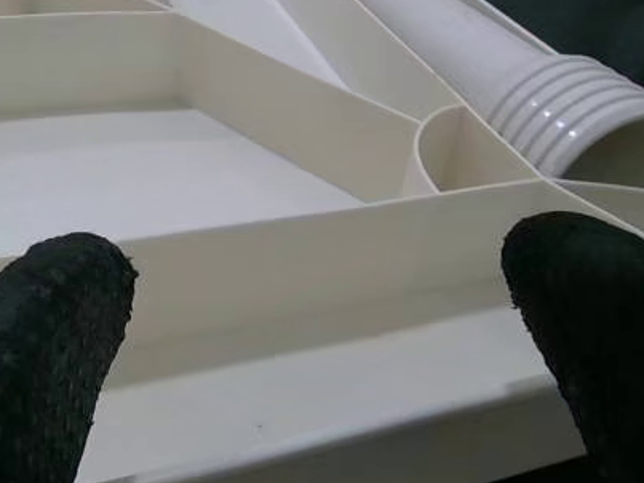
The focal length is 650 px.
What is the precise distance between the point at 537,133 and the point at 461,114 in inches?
1.05

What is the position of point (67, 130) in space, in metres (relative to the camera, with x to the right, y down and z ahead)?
(-0.095, -0.041, 0.233)

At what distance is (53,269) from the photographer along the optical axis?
3.13 inches

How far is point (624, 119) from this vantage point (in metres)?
0.178

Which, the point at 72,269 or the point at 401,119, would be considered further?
the point at 401,119

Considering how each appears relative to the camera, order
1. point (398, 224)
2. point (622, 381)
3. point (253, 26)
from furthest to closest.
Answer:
point (253, 26), point (398, 224), point (622, 381)

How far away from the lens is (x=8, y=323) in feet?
0.221

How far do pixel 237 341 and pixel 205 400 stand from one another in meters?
0.018

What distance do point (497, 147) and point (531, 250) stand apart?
3.95 inches

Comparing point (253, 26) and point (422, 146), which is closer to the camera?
point (422, 146)

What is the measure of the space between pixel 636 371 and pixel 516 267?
0.094ft

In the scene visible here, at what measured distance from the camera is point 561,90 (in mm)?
190

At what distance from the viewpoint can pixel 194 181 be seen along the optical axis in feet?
0.719

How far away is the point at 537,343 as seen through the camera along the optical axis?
0.097 metres

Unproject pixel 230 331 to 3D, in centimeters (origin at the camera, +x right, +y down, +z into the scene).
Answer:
(-2.4, 2.3, 17.0)

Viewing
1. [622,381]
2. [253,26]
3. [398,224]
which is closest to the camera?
[622,381]

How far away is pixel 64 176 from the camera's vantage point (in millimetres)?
212

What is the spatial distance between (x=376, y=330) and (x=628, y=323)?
10.4 cm

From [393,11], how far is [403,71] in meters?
0.038

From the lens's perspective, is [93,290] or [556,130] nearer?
[93,290]

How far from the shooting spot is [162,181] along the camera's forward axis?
21.7 centimetres

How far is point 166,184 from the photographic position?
8.50 inches

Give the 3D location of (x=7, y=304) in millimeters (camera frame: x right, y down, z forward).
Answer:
(-35, 7, 70)
